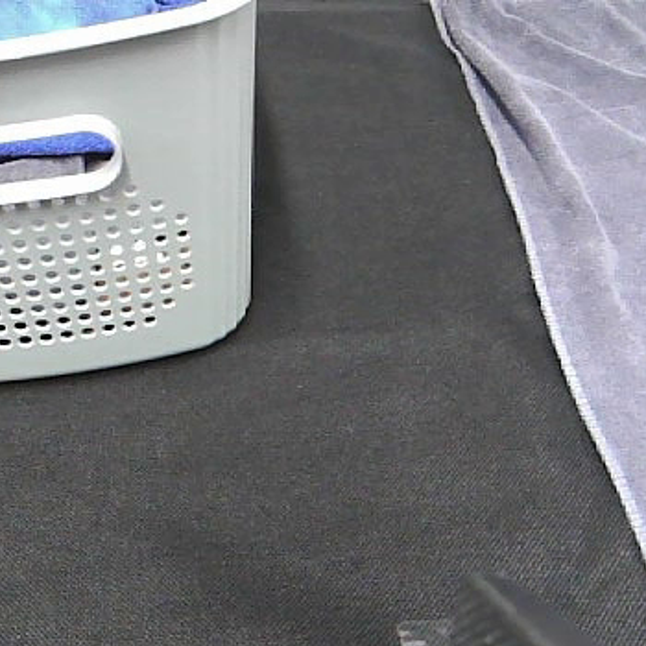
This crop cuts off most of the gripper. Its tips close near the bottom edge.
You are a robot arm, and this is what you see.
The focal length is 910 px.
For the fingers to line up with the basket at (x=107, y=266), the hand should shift 45 mm left.
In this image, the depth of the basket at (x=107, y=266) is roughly 413 mm.
